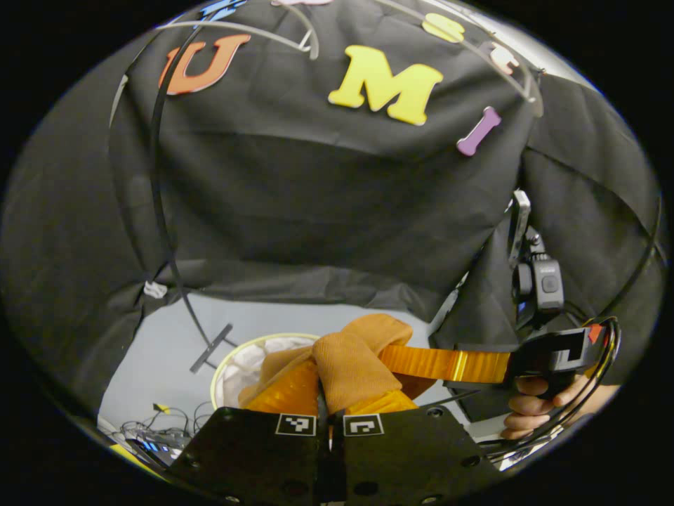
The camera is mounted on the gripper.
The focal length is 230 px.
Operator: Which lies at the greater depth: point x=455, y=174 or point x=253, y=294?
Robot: point x=253, y=294
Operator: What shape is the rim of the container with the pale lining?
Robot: The rim of the container is rounded.
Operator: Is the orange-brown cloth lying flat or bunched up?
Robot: Bunched up
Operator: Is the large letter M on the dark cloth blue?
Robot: No, the large letter M is yellow.
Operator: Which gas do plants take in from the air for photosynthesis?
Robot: Carbon dioxide
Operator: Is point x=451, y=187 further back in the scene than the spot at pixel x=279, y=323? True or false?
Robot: False
